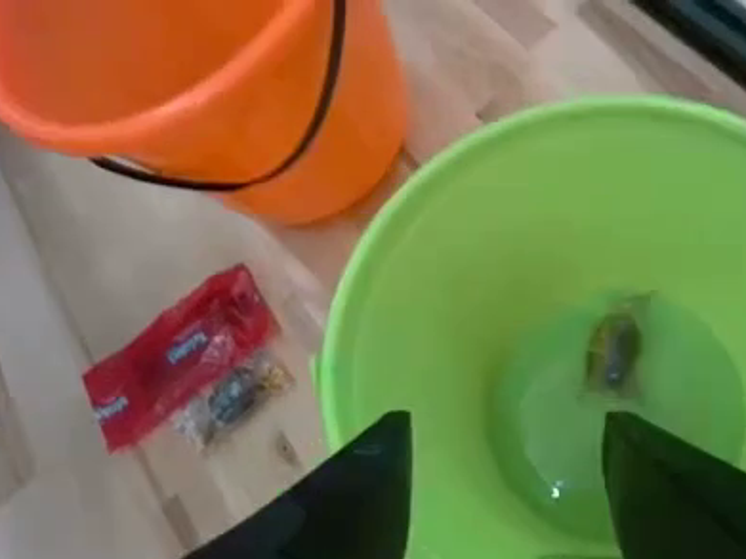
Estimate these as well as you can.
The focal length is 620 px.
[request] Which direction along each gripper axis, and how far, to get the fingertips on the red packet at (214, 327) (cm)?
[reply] left 14.4 cm, down 5.3 cm, forward 21.7 cm
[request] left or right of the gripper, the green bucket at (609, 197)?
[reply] right
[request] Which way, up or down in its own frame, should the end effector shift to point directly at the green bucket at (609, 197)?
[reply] up
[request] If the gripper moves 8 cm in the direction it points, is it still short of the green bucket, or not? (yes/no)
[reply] yes
